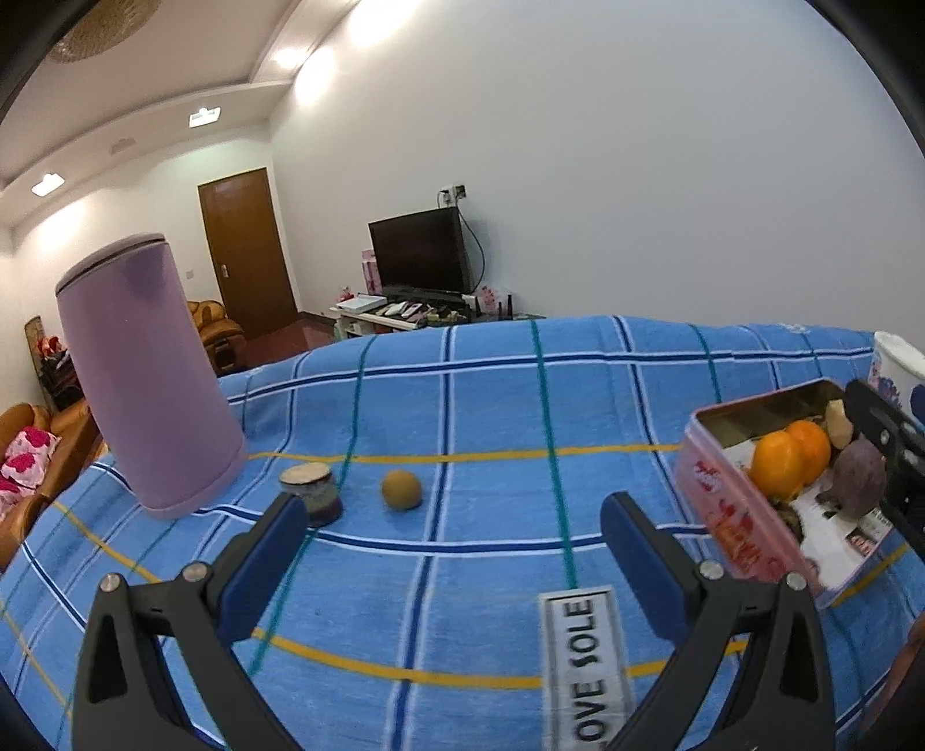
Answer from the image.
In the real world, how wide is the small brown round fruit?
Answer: 3 centimeters.
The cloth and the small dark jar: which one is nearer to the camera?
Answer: The small dark jar.
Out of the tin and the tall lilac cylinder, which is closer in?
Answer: The tin.
